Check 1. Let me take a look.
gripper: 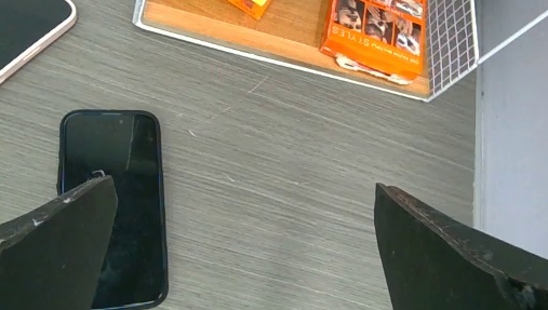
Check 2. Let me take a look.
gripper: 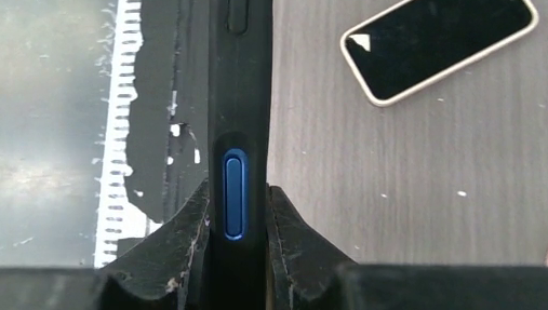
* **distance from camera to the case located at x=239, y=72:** 9 centimetres.
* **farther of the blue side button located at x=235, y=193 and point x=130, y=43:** Point x=130, y=43.
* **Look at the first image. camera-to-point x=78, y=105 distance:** 37 centimetres.
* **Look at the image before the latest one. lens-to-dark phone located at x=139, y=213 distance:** 35 centimetres.
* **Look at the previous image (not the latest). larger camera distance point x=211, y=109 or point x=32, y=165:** Point x=211, y=109.
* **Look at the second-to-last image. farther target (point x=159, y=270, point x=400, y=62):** Point x=400, y=62.
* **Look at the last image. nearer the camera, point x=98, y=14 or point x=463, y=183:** Point x=463, y=183.
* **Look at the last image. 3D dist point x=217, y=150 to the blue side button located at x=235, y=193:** 1 centimetre.
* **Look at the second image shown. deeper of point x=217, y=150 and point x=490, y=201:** Point x=490, y=201.
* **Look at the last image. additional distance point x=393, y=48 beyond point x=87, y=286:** 37 centimetres.
